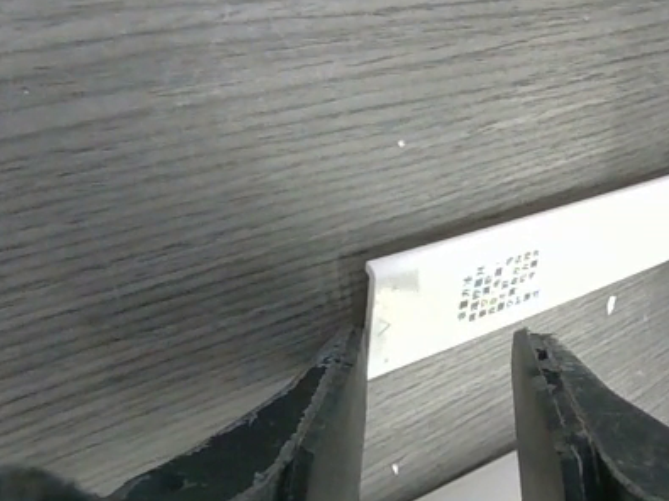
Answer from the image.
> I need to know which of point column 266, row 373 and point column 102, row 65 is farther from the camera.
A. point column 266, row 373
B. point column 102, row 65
A
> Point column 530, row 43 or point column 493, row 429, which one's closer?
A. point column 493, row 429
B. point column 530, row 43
B
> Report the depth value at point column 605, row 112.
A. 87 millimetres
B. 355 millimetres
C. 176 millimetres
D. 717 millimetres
C
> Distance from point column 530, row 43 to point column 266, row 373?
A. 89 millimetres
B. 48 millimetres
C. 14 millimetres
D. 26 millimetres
A
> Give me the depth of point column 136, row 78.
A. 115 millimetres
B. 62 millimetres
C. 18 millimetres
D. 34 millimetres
A
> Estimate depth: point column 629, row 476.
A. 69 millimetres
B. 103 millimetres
A
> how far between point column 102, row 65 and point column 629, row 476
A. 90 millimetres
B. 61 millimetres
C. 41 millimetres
A
